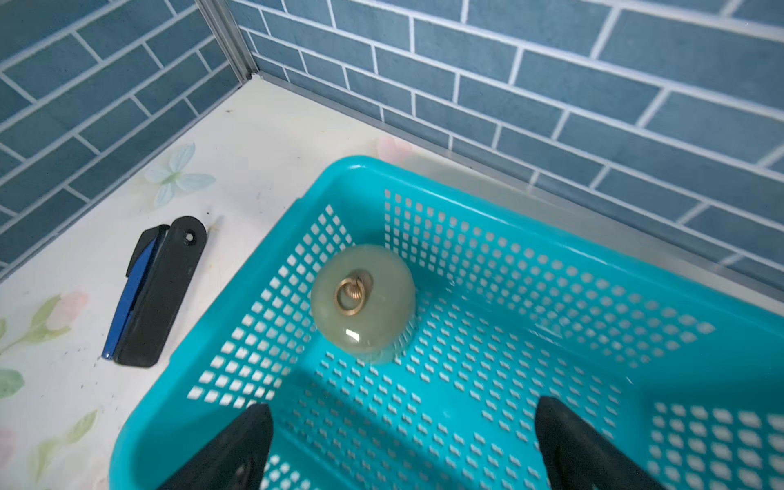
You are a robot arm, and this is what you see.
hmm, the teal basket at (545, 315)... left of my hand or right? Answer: right
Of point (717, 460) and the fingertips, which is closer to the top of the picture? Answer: the fingertips
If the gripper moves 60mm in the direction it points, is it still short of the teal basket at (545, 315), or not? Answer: yes
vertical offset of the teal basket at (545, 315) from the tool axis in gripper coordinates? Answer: 74mm down
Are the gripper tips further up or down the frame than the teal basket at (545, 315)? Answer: down
